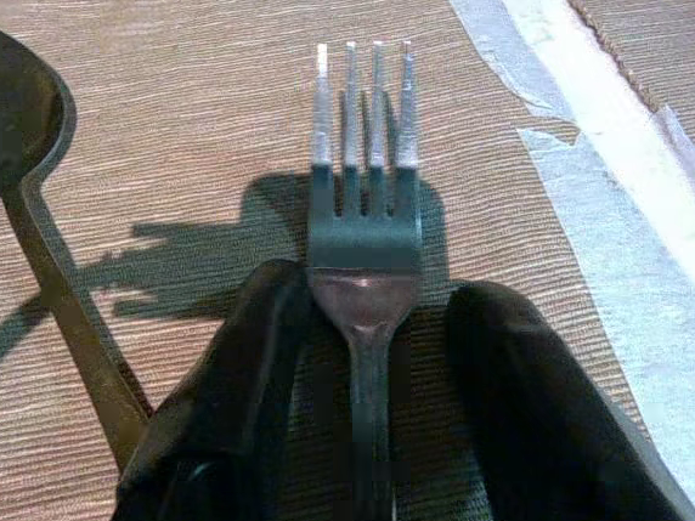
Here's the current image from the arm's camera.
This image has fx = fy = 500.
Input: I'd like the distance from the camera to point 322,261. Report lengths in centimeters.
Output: 10.6
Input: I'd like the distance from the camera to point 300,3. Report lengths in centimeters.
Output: 16.5
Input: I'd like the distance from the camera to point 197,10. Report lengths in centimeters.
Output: 16.4
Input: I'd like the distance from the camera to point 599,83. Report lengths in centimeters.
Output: 14.4
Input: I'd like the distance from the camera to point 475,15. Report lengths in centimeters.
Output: 16.0
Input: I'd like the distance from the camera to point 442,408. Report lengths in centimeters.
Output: 9.8
